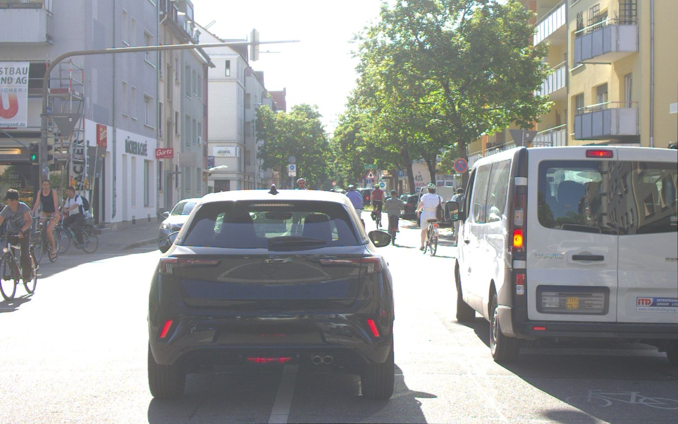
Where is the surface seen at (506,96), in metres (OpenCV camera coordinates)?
(6.59, -4.27, 46.91)

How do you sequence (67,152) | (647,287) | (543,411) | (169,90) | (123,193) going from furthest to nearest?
(169,90) > (123,193) > (67,152) > (647,287) > (543,411)

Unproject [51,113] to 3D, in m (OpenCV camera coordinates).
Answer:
(-9.20, -3.02, 38.96)

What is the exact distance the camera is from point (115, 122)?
43350mm

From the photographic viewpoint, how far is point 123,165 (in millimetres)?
44903

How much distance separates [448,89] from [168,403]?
41471mm

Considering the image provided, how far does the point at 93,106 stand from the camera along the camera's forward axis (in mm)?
40161

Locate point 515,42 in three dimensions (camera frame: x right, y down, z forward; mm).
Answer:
(6719, -6174, 45478)

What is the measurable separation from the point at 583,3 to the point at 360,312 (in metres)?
46.2

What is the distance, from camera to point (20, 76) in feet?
124

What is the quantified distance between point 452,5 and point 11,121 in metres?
19.1

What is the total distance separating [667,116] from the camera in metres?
40.2

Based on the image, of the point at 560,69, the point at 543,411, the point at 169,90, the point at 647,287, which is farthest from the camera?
the point at 169,90

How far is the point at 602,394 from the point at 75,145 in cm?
3241

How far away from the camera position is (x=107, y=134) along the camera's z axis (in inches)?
1647

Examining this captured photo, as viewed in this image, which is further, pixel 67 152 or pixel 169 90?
pixel 169 90

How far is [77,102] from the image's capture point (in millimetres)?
40162

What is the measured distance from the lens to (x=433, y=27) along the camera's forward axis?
1903 inches

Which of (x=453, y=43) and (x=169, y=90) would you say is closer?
(x=453, y=43)

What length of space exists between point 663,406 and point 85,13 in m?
33.9

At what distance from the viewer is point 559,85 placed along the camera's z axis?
57.3 metres

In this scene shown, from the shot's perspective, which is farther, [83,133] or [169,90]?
[169,90]

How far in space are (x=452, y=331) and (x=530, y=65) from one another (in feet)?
114
